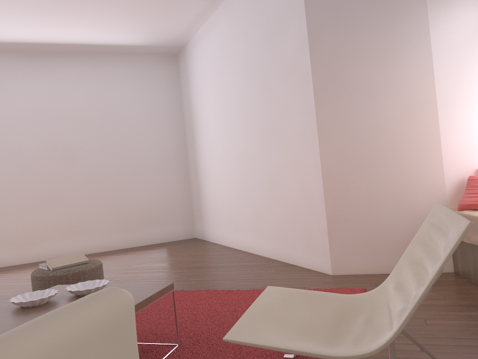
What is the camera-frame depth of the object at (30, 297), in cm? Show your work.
Edges: (9, 301), (58, 292)
Actual size across the line of sight ≈ 27.5 cm
Apparent size = √((58 − 9)² + (301 − 292)²) = 50 px
Focal length ≈ 410 px
Distance from the camera = focal length × actual size / apparent size = 410 × 27.5 / 50 = 225.5 cm
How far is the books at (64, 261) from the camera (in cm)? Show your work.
Edges: (39, 267), (87, 257)
Actual size across the line of sight ≈ 44.5 cm
Apparent size = √((87 − 39)² + (267 − 257)²) = 49 px
Distance from the camera = focal length × actual size / apparent size = 410 × 44.5 / 49 = 372.3 cm
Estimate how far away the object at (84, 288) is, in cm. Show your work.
Edges: (65, 289), (109, 281)
Actual size across the line of sight ≈ 26.2 cm
Apparent size = √((109 − 65)² + (289 − 281)²) = 45 px
Distance from the camera = focal length × actual size / apparent size = 410 × 26.2 / 45 = 238.7 cm
